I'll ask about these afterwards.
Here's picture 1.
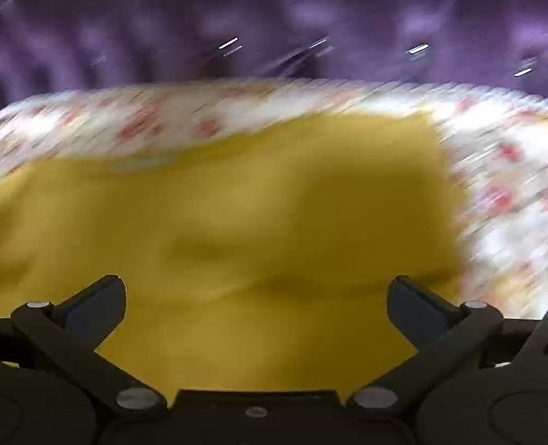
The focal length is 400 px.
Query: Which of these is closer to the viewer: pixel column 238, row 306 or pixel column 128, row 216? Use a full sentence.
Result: Depth-wise, of pixel column 238, row 306 and pixel column 128, row 216, the nearer is pixel column 238, row 306.
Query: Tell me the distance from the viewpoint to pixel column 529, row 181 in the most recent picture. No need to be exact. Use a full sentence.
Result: The camera is separated from pixel column 529, row 181 in the most recent picture by 9 inches.
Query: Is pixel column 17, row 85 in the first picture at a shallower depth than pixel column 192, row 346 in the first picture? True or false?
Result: false
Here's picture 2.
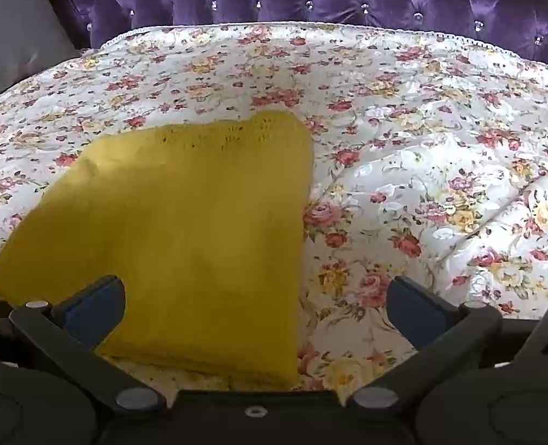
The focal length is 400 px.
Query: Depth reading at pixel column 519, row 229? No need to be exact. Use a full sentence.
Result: Relative to the camera, pixel column 519, row 229 sits at a depth of 11 inches.
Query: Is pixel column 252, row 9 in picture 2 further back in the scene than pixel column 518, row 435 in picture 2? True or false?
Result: true
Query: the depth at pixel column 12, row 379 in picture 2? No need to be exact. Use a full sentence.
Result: The depth of pixel column 12, row 379 in picture 2 is 2 inches.
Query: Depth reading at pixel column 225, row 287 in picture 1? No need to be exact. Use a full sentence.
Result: Pixel column 225, row 287 in picture 1 is at a depth of 9 inches.
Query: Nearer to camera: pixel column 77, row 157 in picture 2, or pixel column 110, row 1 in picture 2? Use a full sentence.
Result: Measured from the camera, the closer of pixel column 77, row 157 in picture 2 and pixel column 110, row 1 in picture 2 is pixel column 77, row 157 in picture 2.
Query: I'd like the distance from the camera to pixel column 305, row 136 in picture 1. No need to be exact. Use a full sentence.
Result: The camera is separated from pixel column 305, row 136 in picture 1 by 12 inches.
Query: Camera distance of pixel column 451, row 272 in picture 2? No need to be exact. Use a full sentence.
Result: Relative to the camera, pixel column 451, row 272 in picture 2 sits at a depth of 10 inches.
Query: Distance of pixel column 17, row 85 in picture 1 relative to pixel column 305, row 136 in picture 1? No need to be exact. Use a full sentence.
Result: The actual distance between pixel column 305, row 136 in picture 1 and pixel column 17, row 85 in picture 1 is close to 18 inches.
